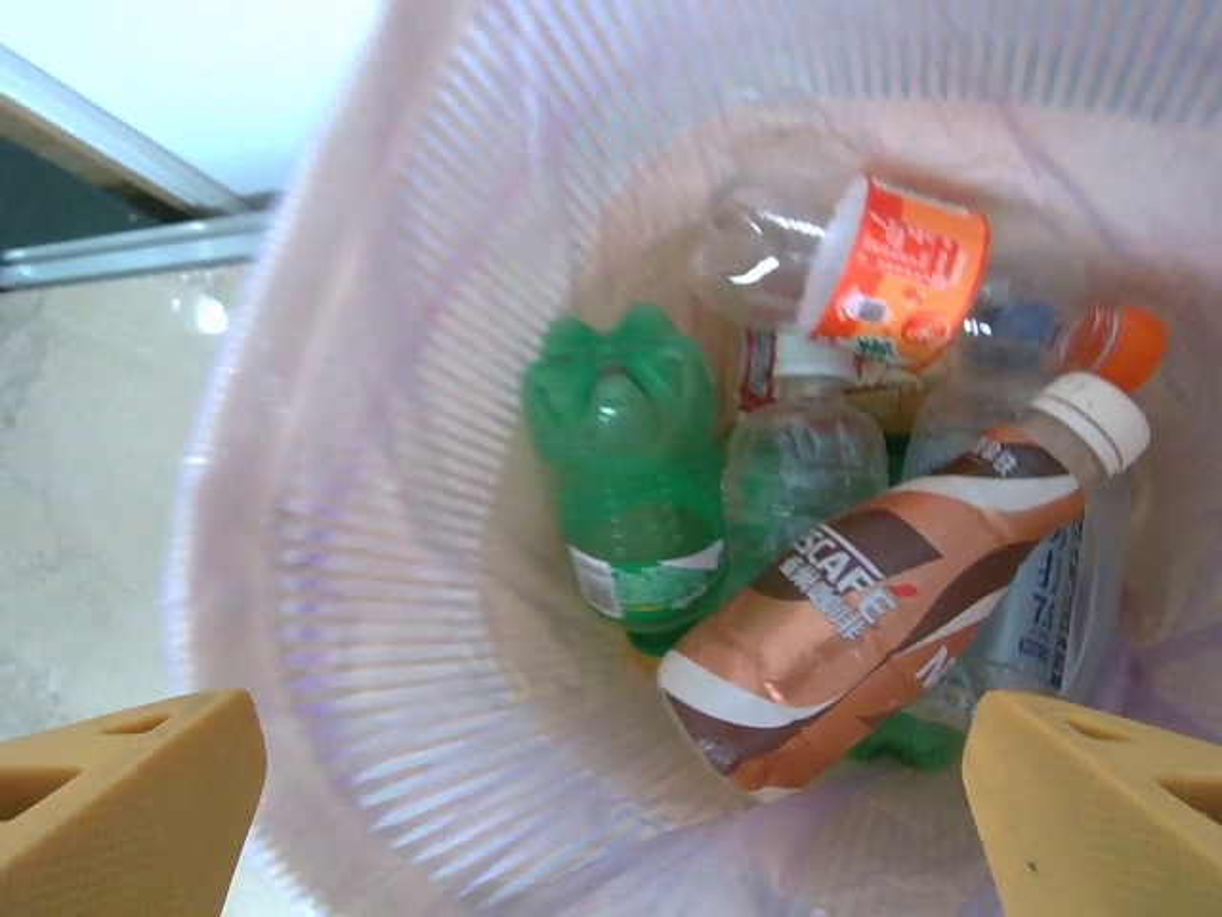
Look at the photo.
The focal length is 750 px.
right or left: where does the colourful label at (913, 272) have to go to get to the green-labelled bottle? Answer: Left.
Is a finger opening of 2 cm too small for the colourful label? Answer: Yes.
